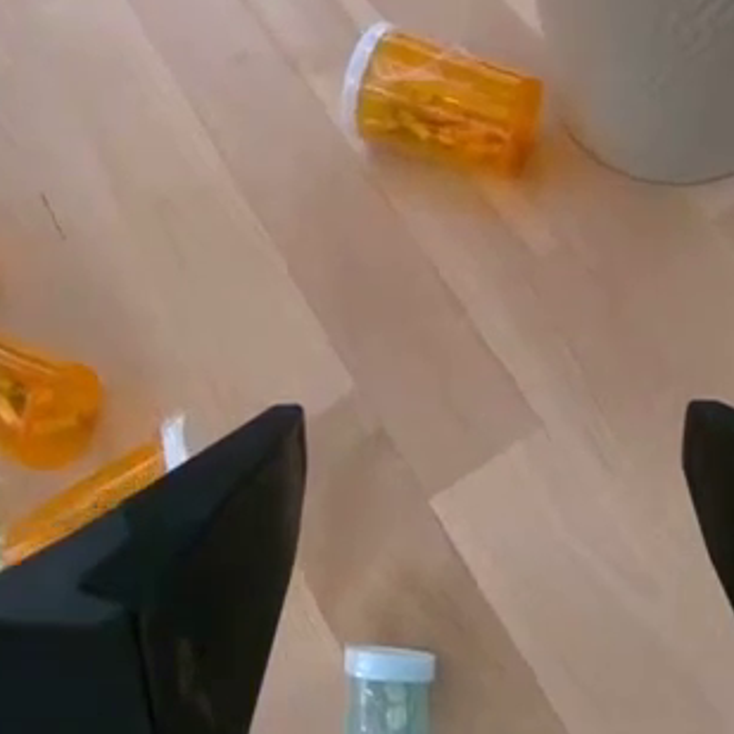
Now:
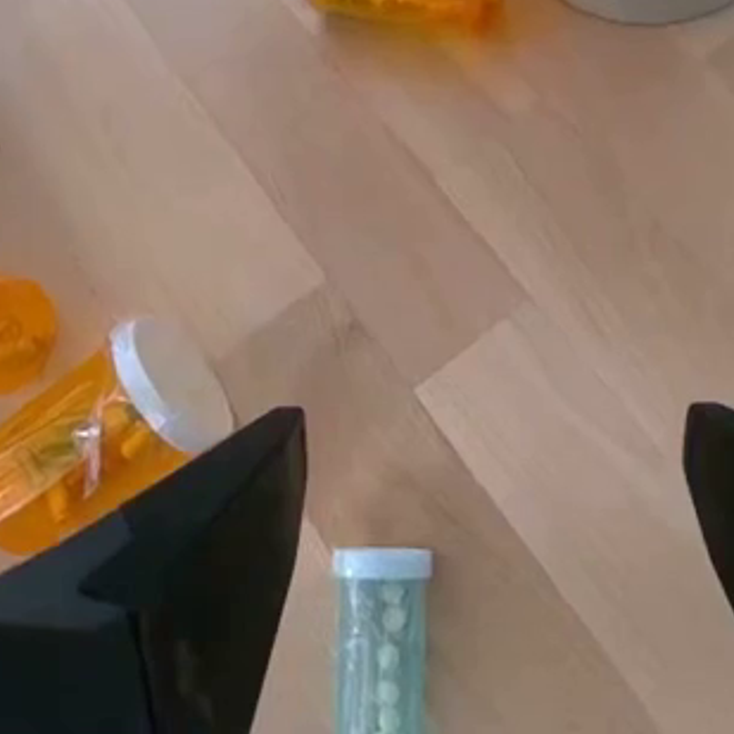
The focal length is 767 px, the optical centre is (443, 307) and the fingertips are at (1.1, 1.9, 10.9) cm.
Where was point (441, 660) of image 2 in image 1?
out of view
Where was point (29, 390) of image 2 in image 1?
[76, 469]
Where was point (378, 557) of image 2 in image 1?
[387, 659]
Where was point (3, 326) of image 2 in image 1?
[54, 404]
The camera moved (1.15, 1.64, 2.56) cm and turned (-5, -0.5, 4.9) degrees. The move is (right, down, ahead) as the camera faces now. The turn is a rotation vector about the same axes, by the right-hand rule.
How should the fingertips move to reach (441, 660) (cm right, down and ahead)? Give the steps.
Match in image 1: out of view, so can't triangulate
Depth by eye ≈ 21.0 cm
Right of the camera = (x - centre x) * depth / focal length = (441 - 443) * 21.0 / 767 = -0.1 cm
Down from the camera = (y - centre y) * depth / focal length = (660 - 307) * 21.0 / 767 = 9.7 cm
Offset = (right, down, depth) - fingertips = (-0.1, 9.7, 21.0) - (1.1, 1.9, 10.9) = (-1.2, 7.8, 10.1) cm
Would the fingertips close on that exact spot? no
